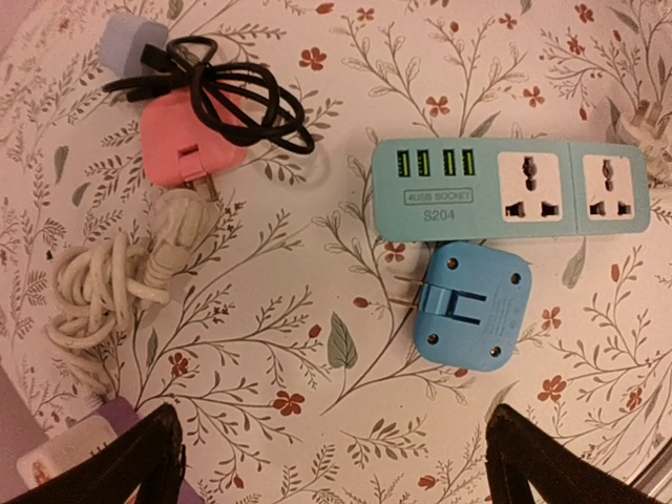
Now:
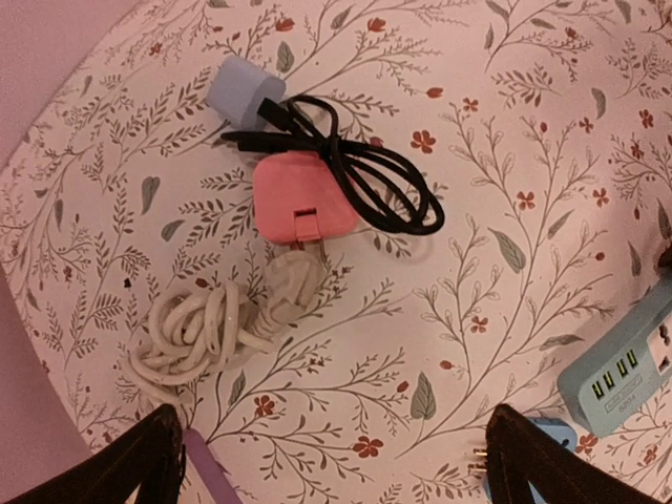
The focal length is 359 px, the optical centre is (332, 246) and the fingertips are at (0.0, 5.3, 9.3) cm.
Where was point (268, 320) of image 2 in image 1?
[154, 267]
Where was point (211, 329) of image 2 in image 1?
[97, 282]
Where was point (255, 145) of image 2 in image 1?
[140, 93]
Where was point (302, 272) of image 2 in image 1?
[181, 210]
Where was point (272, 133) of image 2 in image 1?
[150, 77]
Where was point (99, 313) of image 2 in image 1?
[30, 290]
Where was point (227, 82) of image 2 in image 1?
[112, 37]
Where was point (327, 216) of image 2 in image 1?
[209, 151]
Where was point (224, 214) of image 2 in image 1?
[122, 169]
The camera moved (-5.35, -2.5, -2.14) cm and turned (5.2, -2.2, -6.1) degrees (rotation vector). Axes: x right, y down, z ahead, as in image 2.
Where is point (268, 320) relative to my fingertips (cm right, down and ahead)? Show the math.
Same point in image 1: (154, 267)
Lens distortion: too large to triangulate
Depth by eye ≈ 19.9 cm
Right of the camera ≈ -3.7 cm
Down from the camera ≈ 4.2 cm
From the fingertips = (right, down, depth) − fingertips = (-3.7, 4.2, 19.9) − (0.0, 5.3, 9.3) = (-3.7, -1.1, 10.6) cm
Between the fingers? no
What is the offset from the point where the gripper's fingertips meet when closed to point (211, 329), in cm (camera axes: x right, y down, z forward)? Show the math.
Same point in image 1: (97, 282)
Lens distortion: too large to triangulate
Depth by eye ≈ 18.5 cm
Right of the camera ≈ -6.6 cm
Down from the camera ≈ 4.5 cm
From the fingertips = (right, down, depth) − fingertips = (-6.6, 4.5, 18.5) − (0.0, 5.3, 9.3) = (-6.6, -0.8, 9.2) cm
Between the fingers? no
